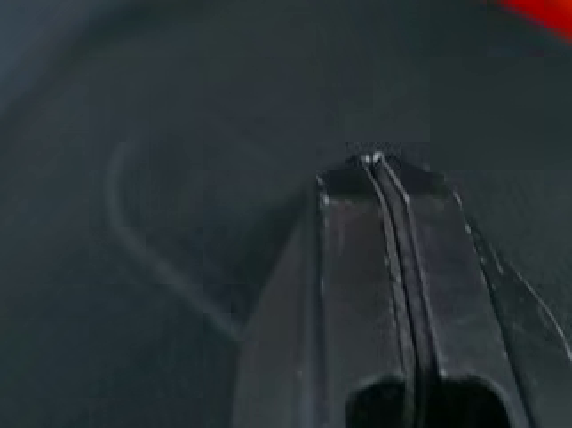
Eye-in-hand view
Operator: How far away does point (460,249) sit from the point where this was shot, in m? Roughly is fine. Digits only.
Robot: 0.07
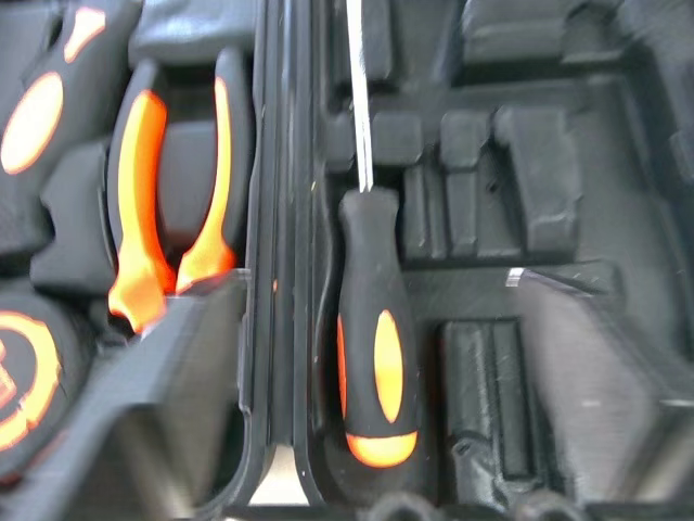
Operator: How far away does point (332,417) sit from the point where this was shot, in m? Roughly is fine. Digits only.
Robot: 0.13
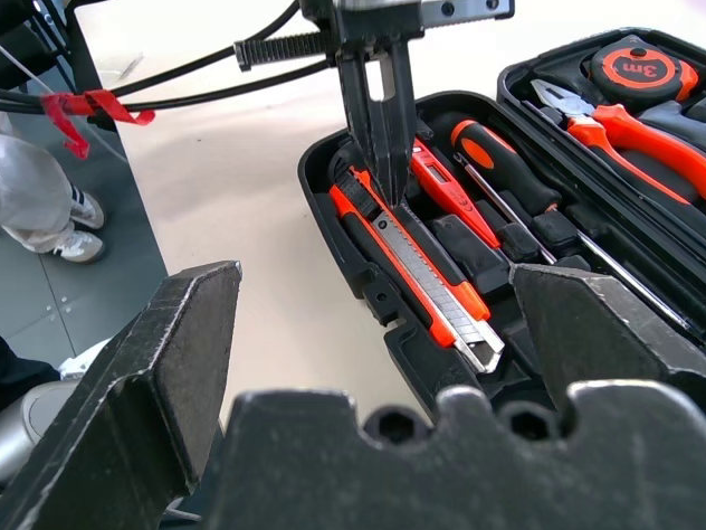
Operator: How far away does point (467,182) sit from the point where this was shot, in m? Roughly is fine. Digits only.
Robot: 0.26
